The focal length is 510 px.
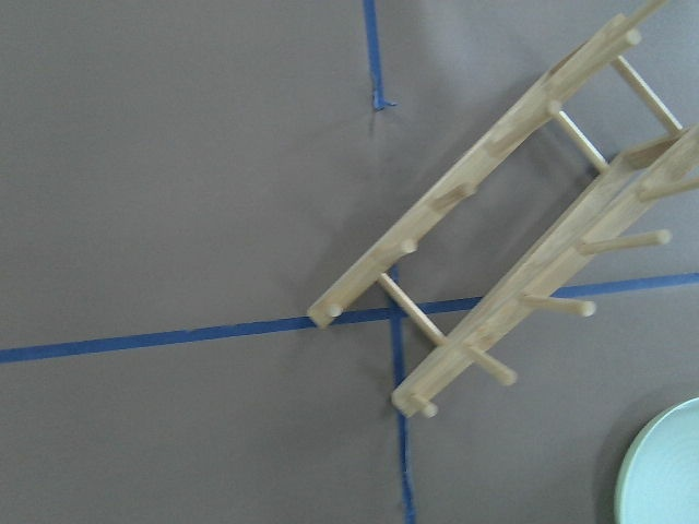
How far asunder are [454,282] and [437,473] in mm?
163

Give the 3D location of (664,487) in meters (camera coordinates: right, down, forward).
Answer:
(0.289, 0.205, 0.462)

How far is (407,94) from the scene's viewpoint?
16.96 inches

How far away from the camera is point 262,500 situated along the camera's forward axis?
404mm

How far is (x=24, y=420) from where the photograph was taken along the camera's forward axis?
38.0 cm

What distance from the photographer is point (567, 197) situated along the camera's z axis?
18.05 inches

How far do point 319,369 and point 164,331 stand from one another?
12.7cm

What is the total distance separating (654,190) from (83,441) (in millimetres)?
460

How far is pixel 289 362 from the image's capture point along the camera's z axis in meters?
0.413

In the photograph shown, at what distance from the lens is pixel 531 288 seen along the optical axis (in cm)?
39.0

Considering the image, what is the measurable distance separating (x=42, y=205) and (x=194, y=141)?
12.7 cm

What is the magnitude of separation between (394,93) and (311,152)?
0.286ft

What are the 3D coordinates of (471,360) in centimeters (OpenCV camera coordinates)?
(9.7, 7.7, 40.5)

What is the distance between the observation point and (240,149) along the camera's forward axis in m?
0.413

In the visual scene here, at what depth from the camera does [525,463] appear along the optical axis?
0.446 m

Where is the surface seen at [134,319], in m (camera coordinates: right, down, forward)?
(-0.168, 0.043, 0.396)

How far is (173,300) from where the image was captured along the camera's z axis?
400 mm

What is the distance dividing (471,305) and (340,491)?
19.1 centimetres
